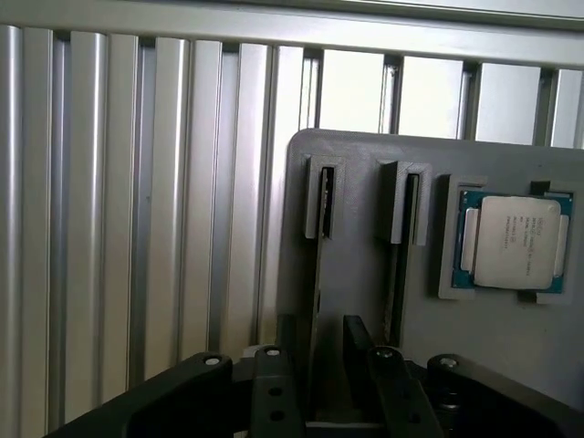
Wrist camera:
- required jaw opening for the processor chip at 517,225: 38 millimeters.
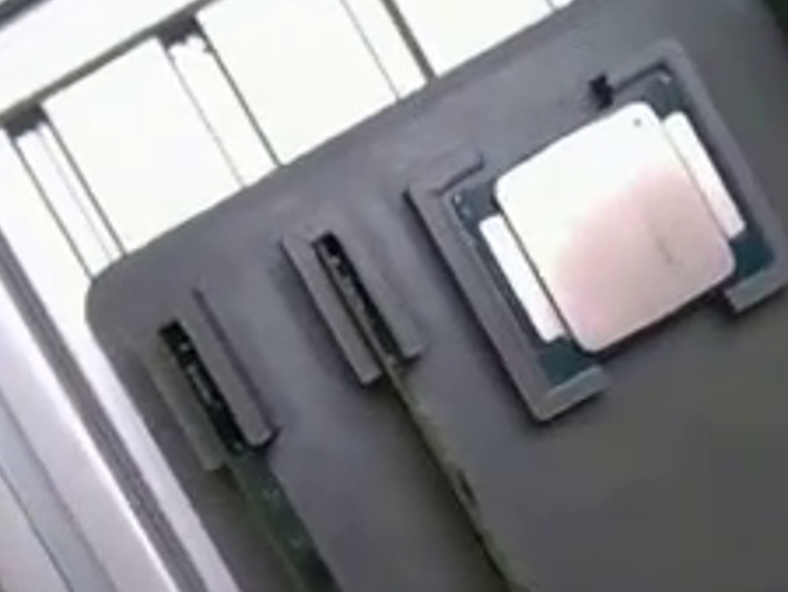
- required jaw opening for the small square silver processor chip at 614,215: 44 millimeters.
